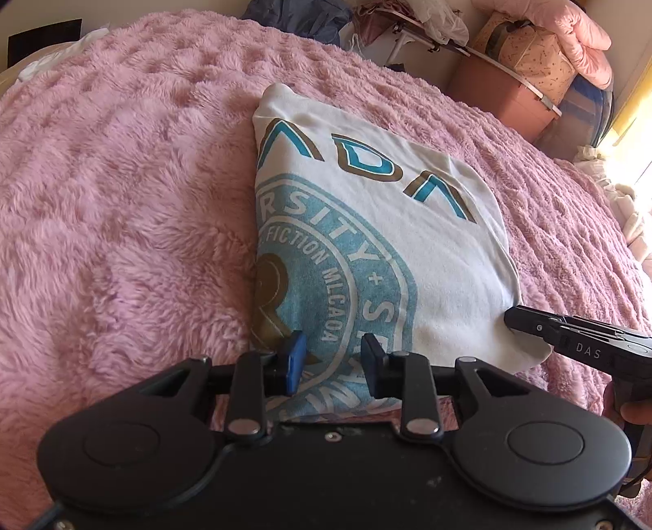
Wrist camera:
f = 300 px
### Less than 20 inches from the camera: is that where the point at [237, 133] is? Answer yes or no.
Yes

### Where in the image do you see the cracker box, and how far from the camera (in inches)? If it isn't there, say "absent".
absent

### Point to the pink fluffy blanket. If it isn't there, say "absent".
[122, 203]

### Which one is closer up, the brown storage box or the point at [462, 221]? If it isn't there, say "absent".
The point at [462, 221] is in front.

